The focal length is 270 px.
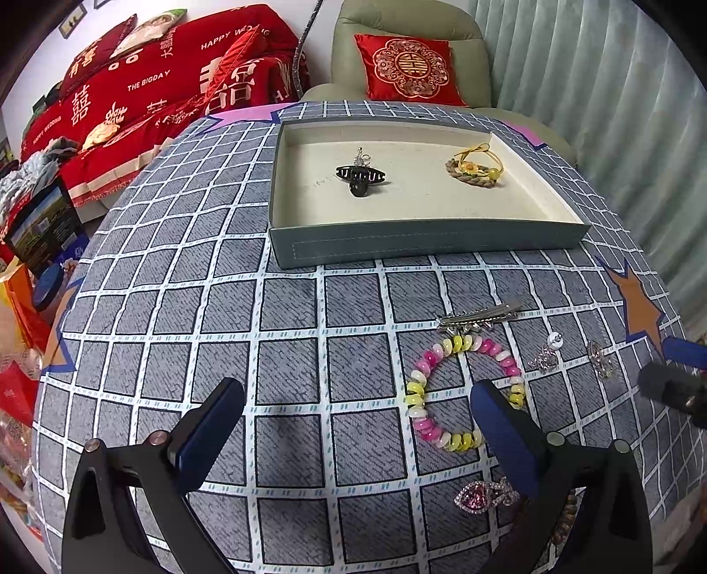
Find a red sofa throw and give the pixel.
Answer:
(146, 92)

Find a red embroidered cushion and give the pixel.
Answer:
(408, 68)

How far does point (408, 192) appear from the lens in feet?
0.750

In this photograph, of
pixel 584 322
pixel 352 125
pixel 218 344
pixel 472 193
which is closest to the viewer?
pixel 218 344

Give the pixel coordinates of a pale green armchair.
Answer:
(410, 26)

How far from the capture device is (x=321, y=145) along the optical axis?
28.3 cm

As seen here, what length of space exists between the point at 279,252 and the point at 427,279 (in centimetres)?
9.6

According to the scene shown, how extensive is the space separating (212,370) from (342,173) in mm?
190

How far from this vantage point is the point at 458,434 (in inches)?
4.68

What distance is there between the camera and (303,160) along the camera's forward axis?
25.9 centimetres

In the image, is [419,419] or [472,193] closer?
[419,419]

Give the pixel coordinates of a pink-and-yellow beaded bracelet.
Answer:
(464, 392)

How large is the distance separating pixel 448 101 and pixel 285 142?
933mm

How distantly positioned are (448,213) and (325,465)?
0.208 m

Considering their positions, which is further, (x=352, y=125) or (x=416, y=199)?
(x=352, y=125)

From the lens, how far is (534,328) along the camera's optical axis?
0.522 ft

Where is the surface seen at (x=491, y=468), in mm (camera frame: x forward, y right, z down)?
(110, 70, 87)

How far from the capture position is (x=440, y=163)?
10.78 inches

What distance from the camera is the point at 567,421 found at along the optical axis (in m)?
0.122

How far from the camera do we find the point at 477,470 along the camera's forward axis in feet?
0.361

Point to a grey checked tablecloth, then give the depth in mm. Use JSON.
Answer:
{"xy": [185, 282], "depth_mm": 167}

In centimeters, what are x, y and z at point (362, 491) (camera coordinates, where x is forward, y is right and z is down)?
(10.5, 0.3, 8.8)
